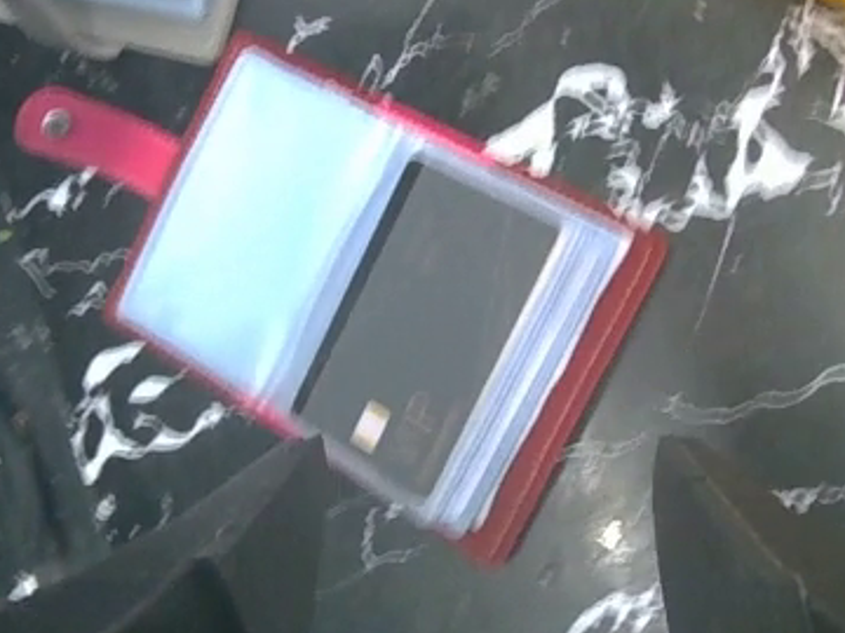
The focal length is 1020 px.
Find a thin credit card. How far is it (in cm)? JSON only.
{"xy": [461, 247], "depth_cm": 28.5}
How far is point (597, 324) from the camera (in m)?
0.274
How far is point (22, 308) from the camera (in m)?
0.359
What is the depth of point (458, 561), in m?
0.293
